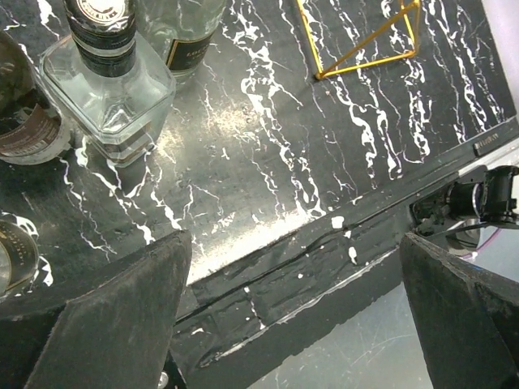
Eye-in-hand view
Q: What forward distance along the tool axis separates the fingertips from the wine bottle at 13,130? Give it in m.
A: ~0.100 meters
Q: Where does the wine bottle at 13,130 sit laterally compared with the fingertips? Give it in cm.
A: 18.8 centimeters left
